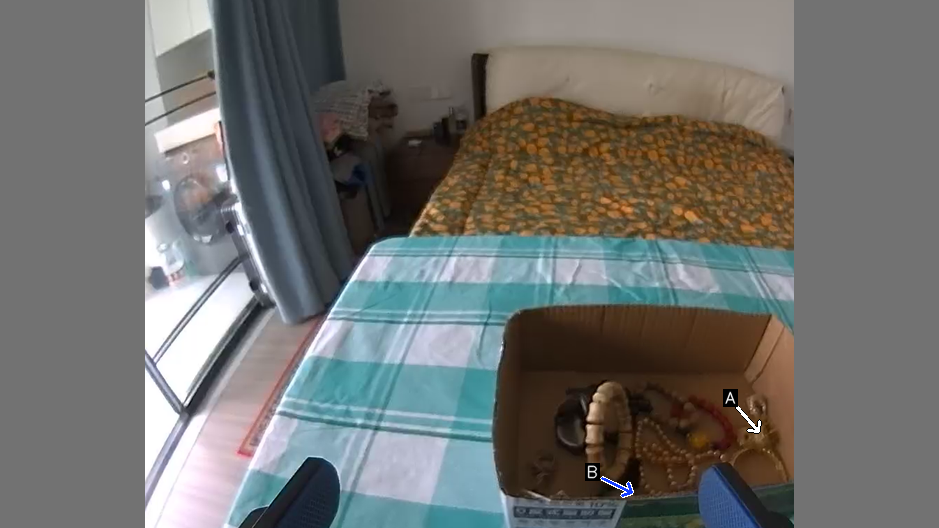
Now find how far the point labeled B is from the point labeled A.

148 millimetres

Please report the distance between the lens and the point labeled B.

321 millimetres

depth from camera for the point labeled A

328 millimetres

